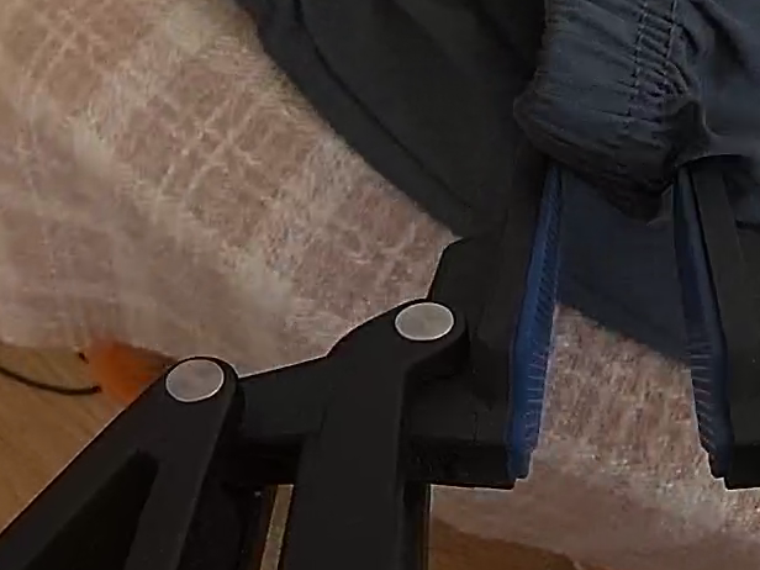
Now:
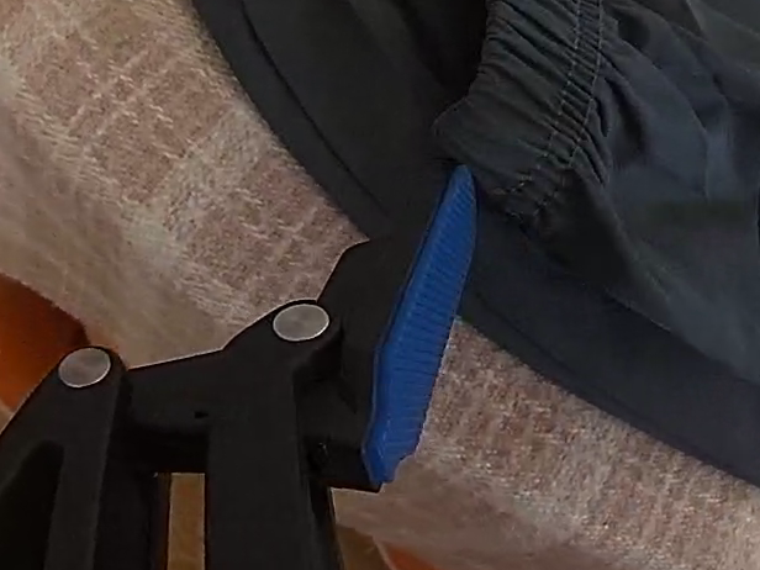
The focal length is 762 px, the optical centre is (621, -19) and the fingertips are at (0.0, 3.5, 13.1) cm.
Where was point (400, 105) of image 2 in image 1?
[481, 107]
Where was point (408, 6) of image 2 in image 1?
[481, 10]
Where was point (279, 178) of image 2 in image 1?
[375, 201]
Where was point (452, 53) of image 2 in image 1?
[526, 48]
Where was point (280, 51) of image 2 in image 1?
[354, 76]
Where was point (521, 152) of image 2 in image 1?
[607, 102]
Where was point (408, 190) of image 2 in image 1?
[501, 188]
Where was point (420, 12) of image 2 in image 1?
[492, 14]
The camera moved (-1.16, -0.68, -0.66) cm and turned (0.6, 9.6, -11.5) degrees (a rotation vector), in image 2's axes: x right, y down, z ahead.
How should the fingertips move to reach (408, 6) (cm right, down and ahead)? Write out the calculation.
Match in image 1: (481, 10)
Lens distortion: small
With the camera's turn undone = (481, 10) rotated by (-0.6, -9.6, 11.5) degrees = (340, -24)
Disparity in x = 340 − 408 = -68 px
Pixels from centre = 340 − 621 = -281 px
Depth = (focal length × move right − pixels from centre × move ahead) / disparity = (762 × (-1.16) − (-281) × (-0.66)) / (-68) = (-883.92 − 185.46) / (-68) = -1069.38 / (-68) = 15.7 cm
Right of the camera = (x − centre x) × depth / focal length = (408 − 621) × 15.7 / 762 = -4.4 cm
Down from the camera = (y − centre y) × depth / focal length = (6 − (-19)) × 15.7 / 762 = 0.5 cm
Offset = (right, down, depth) − fingertips = (-4.4, 0.5, 15.7) − (0.0, 3.5, 13.1) = (-4.4, -3.0, 2.6) cm
Between the fingers? no
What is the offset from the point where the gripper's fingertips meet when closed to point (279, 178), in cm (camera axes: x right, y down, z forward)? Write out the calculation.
Match in image 1: (375, 201)
Lens distortion: too large to triangulate
Depth ≈ 13.6 cm
Right of the camera ≈ -6.7 cm
Down from the camera ≈ 3.9 cm
Offset = (right, down, depth) − fingertips = (-6.7, 3.9, 13.6) − (0.0, 3.5, 13.1) = (-6.7, 0.4, 0.5) cm
Between the fingers? no
